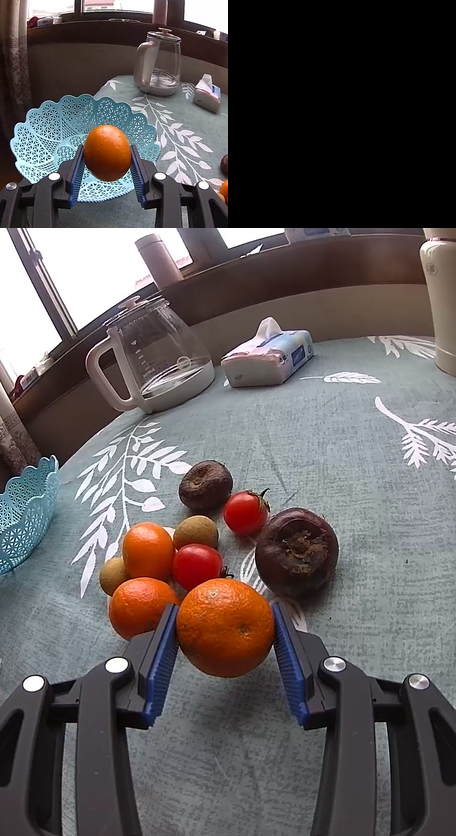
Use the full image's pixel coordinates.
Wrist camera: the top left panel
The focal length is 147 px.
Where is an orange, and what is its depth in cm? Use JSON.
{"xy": [107, 153], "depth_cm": 9.5}
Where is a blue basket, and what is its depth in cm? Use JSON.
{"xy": [50, 137], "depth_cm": 24.8}
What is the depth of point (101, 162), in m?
0.094
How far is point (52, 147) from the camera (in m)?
0.237
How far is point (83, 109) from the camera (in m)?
0.297
